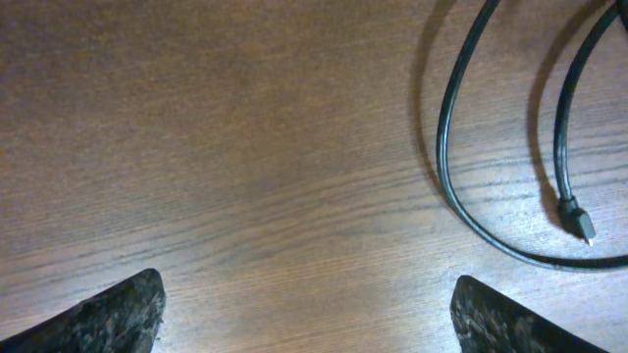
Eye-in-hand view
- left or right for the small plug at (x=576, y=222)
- Right.
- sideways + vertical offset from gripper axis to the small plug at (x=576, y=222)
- 16.2cm to the right and 3.8cm down.
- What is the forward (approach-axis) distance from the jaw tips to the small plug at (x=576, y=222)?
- Approx. 9.2cm.
